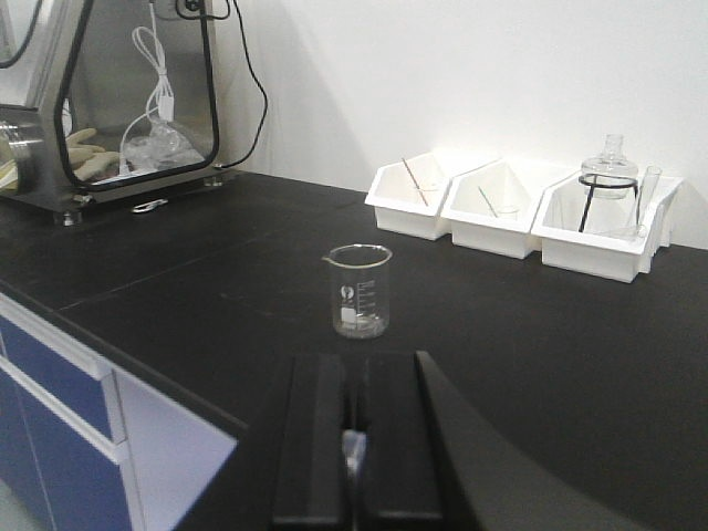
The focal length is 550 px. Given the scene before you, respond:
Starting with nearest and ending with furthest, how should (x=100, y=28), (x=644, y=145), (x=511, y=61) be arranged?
(x=644, y=145), (x=511, y=61), (x=100, y=28)

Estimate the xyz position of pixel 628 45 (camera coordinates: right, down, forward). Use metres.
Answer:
(0.444, -0.335, 0.899)

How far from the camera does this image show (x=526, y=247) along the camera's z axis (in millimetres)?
887

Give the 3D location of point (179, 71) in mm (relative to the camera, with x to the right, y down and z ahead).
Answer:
(-417, -426, 1297)

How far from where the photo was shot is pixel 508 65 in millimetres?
1030

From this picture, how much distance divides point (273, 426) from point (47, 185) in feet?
3.918

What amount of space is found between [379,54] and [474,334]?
75.9 cm

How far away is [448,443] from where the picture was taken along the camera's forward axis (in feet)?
0.278

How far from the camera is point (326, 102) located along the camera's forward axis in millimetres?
1330

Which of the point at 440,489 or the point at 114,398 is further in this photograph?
the point at 114,398

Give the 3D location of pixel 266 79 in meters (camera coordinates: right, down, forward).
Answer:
(-0.236, -0.451, 1.434)

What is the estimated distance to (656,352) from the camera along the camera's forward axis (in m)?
0.619

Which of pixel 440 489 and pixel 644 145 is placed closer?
pixel 440 489

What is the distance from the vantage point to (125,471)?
0.862m

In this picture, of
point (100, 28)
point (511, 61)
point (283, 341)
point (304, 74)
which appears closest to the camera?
point (283, 341)

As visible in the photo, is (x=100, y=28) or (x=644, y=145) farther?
(x=100, y=28)

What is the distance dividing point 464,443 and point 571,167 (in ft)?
3.340

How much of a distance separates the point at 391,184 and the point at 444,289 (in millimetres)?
328

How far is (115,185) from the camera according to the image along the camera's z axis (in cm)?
119.4

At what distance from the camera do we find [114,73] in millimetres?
1211

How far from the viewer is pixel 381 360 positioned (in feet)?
0.374

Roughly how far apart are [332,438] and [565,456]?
0.441 metres

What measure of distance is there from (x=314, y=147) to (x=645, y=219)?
0.841 m
